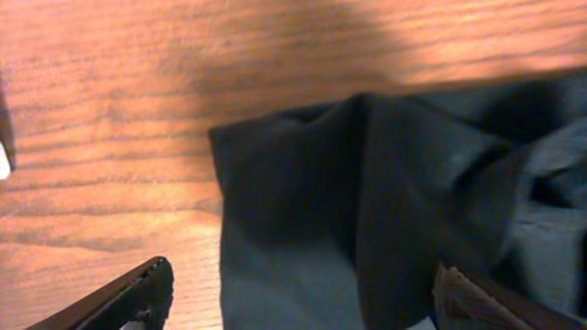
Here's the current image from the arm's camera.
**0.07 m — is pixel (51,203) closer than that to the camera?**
No.

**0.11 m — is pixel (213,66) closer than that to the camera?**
No.

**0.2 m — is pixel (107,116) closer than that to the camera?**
Yes.

